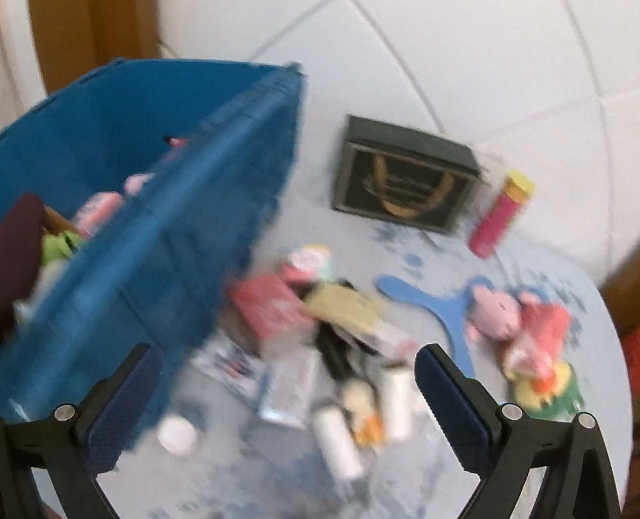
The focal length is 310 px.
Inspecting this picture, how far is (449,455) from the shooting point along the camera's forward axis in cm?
37.0

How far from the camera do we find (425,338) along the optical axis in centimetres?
49.5

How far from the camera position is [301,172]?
0.73 metres

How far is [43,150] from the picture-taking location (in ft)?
1.12

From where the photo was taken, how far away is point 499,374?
0.46m

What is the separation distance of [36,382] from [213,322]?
0.26m

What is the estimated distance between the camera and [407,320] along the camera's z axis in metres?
0.51

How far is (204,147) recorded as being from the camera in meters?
0.25

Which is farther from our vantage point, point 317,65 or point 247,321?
point 317,65

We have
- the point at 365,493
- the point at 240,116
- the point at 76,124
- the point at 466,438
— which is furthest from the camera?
the point at 76,124

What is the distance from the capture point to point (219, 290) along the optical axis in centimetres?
34.9

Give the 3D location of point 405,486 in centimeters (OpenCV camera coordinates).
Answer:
(12.9, 31.9, 33.8)

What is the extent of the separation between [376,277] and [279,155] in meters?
0.28

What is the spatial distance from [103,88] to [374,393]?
71.4 cm

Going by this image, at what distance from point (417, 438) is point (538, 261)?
571 mm

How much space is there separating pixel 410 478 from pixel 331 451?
0.14 m

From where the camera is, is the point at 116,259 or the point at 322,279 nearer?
the point at 116,259

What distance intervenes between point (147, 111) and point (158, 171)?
1.527 ft

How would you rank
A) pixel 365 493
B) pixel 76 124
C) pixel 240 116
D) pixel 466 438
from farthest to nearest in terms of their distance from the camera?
pixel 76 124
pixel 365 493
pixel 240 116
pixel 466 438

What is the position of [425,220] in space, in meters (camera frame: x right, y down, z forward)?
(0.228, -0.082, 0.637)

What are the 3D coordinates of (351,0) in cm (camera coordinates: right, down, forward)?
(7.7, -50.4, 44.5)

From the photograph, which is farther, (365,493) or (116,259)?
(365,493)

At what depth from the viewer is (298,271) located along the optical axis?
0.49 m
